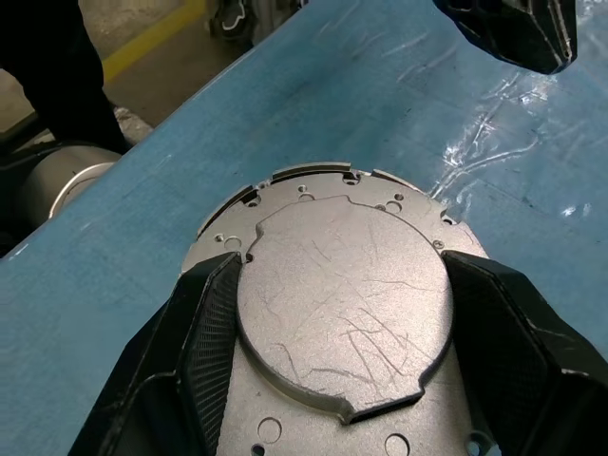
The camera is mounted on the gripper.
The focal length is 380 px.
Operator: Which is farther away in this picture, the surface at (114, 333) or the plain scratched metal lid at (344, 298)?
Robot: the surface at (114, 333)
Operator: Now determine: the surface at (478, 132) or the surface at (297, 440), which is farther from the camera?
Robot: the surface at (478, 132)
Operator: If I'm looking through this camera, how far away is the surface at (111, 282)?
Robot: 14.0 cm
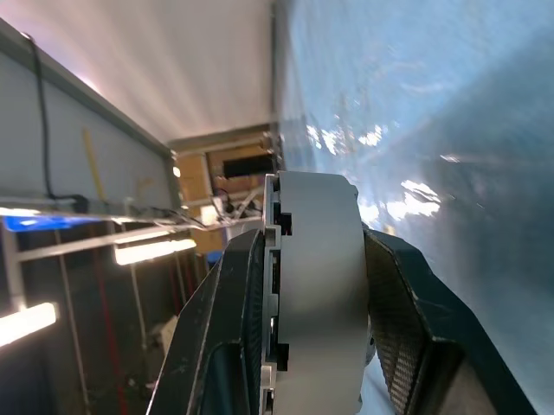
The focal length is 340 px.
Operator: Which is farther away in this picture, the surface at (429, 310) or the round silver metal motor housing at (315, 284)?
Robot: the round silver metal motor housing at (315, 284)
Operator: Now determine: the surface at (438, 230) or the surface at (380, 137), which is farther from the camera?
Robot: the surface at (380, 137)
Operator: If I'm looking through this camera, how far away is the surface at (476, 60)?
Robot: 10.0 cm
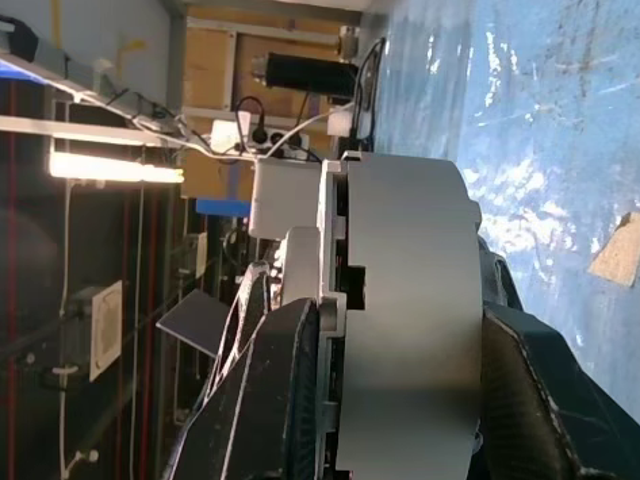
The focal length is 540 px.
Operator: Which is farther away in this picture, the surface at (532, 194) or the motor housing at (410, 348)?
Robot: the surface at (532, 194)
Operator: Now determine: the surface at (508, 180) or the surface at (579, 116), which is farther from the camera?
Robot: the surface at (508, 180)
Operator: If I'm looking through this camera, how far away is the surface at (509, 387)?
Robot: 7.5 cm
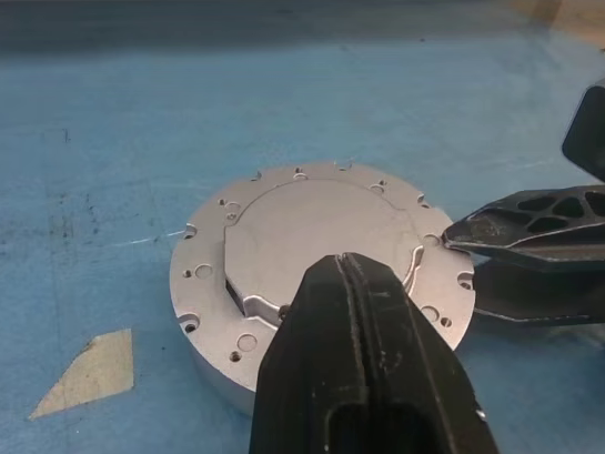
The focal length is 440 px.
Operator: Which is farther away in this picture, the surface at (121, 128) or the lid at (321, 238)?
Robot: the surface at (121, 128)
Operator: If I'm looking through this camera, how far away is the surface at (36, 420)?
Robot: 12.3 cm
